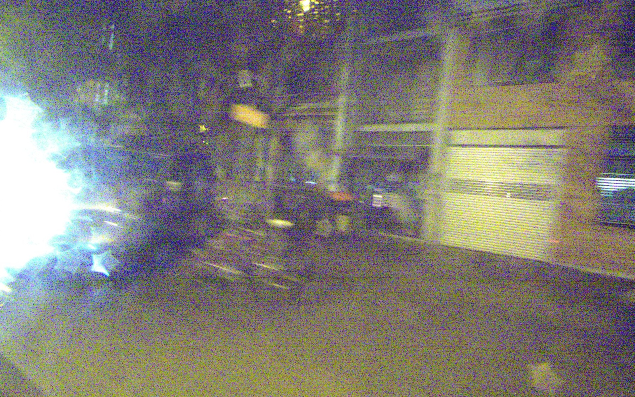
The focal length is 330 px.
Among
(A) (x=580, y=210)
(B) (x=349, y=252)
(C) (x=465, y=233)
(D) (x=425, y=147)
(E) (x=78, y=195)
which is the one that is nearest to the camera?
(E) (x=78, y=195)

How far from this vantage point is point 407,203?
13.5m

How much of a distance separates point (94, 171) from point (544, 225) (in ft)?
37.0

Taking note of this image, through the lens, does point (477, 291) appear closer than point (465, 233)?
Yes

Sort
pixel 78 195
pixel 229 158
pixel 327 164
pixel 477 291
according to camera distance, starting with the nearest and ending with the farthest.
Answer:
pixel 78 195 → pixel 477 291 → pixel 327 164 → pixel 229 158

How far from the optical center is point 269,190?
14451 mm

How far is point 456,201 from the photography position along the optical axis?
35.1ft

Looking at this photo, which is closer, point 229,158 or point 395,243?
point 395,243

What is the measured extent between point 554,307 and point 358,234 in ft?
19.0

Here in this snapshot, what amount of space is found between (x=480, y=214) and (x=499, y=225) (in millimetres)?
615

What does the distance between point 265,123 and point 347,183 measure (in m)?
6.14

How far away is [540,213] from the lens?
950 cm

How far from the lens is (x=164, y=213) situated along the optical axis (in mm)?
5057

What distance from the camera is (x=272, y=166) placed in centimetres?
1444

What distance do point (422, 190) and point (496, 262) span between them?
15.5 ft

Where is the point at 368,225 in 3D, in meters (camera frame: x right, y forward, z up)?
(1.87, 12.28, -0.64)

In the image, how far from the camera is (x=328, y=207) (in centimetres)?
881

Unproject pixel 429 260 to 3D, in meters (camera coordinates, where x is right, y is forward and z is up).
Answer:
(2.76, 8.14, -1.27)

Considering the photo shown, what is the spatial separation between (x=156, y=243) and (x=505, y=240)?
376 inches

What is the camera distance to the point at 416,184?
43.6 ft

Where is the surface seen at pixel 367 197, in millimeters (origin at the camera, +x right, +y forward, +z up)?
(1838, 12235, 360)

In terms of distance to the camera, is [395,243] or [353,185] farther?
[353,185]

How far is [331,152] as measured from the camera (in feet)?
42.4
